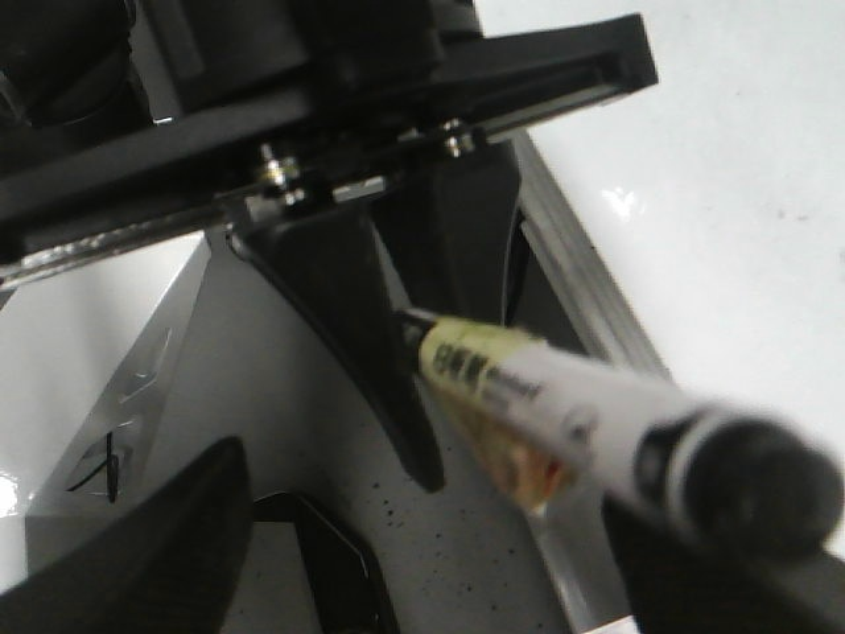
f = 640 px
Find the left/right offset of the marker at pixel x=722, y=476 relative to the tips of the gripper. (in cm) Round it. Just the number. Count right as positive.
3
